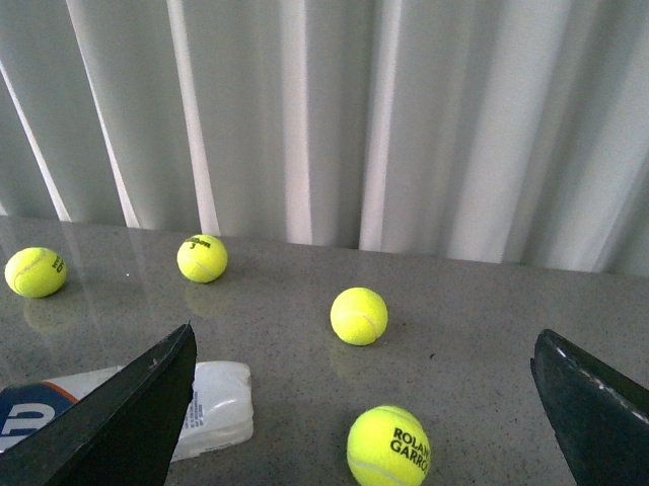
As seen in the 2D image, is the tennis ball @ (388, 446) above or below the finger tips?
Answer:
Below
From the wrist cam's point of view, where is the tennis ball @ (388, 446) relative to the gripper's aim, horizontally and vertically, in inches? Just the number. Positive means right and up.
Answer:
1.6, -8.3
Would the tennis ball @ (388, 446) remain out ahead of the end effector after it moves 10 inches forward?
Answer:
No
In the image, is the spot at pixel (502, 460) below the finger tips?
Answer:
Yes
